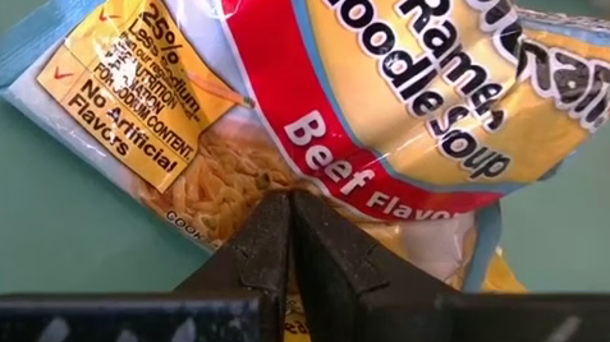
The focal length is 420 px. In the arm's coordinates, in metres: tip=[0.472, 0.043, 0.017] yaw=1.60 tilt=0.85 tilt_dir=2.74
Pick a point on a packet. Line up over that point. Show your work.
Packet: at (252, 178)
Where the gripper would land: (291, 207)
Offset right in the image ≈ -0.015 m
Offset up in the image ≈ 0.004 m
Image right, in the arm's axes = (cos(yaw), sin(yaw)) = (cos(1.60), sin(1.60)) = (-0.029, 1.000)
Image up, in the arm's axes = (-sin(yaw), cos(yaw)) = (-1.000, -0.029)
Move = offset right × image right + offset up × image up = -0.015 × (-0.029, 1.000) + 0.004 × (-1.000, -0.029) = (-0.004, -0.015) m
New position = tip + move = (0.472, 0.043) + (-0.004, -0.015) = (0.468, 0.028) m
Distance to move = √((-0.004)² + (-0.015)²) = 0.016 m
Already lined up (within 0.02 m)? 0.016 < 0.02, so yes
